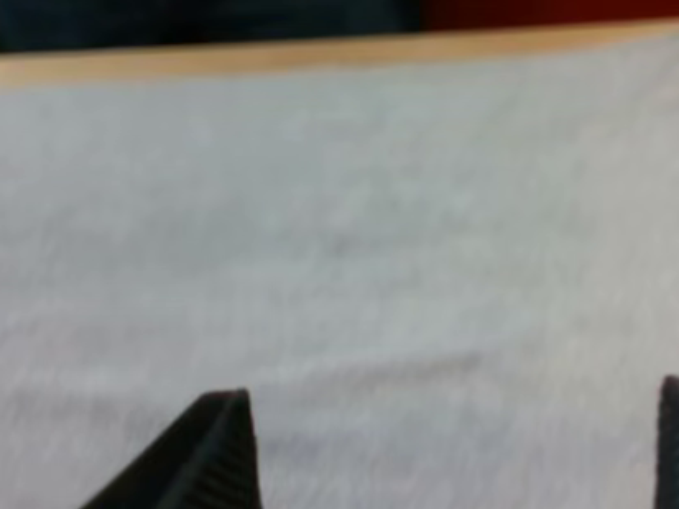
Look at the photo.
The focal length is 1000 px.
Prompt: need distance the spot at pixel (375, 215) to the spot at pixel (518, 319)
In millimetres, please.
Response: Close to 127mm.

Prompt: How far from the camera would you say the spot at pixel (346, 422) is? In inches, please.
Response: I'd estimate 20.5in.

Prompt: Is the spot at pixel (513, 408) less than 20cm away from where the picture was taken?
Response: no

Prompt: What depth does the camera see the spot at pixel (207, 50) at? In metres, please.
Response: Maybe 0.807m.

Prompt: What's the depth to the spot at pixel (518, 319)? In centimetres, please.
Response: That's 55.0cm.

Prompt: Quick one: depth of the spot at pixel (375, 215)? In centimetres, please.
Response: About 63.1cm from the camera.

